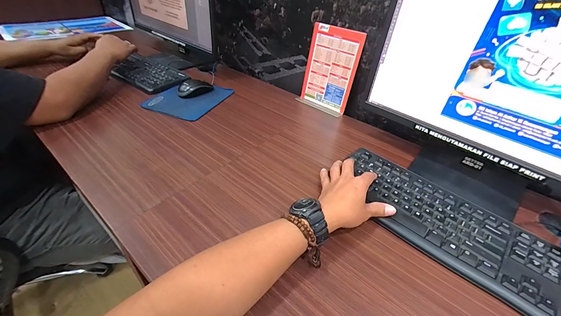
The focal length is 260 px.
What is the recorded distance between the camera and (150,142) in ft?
1.82

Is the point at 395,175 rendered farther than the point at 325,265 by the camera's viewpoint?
Yes

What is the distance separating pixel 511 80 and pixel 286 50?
0.57 meters

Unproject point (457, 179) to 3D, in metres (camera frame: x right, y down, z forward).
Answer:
(0.352, 0.043, 0.511)

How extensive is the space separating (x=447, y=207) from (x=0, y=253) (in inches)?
39.84

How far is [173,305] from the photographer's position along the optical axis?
247 mm

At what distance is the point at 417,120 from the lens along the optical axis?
0.53 m

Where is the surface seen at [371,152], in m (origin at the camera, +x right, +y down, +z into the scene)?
(0.199, -0.012, 0.560)

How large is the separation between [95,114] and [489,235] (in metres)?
0.86

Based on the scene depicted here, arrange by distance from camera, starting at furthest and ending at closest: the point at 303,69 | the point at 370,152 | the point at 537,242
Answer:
the point at 303,69
the point at 370,152
the point at 537,242

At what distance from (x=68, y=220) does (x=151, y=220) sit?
50.1 cm

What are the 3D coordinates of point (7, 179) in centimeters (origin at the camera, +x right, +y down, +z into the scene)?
(-64.1, 5.2, 60.3)

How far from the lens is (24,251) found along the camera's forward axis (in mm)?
658

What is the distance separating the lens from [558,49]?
14.18 inches

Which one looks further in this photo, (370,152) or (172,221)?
(370,152)

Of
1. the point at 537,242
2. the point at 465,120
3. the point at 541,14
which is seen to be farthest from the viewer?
the point at 465,120

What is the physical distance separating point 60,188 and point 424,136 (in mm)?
1029

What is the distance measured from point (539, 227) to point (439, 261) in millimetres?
224

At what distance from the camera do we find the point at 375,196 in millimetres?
457

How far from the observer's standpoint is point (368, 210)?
1.318 feet

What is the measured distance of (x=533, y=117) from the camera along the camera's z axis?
405 millimetres

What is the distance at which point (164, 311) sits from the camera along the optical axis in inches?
9.56
